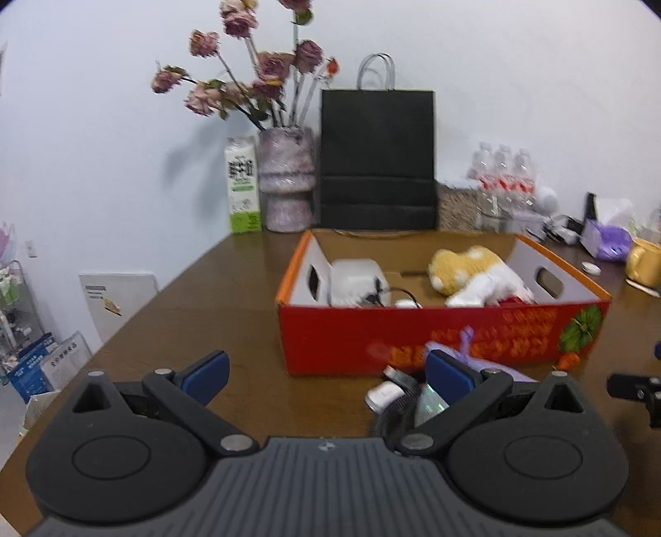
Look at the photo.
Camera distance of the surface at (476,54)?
About 0.585 m.

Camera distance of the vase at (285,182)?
About 0.654 m.

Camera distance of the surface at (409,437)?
About 0.061 m.

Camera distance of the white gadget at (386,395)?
About 0.223 m.

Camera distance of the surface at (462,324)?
About 0.226 m.

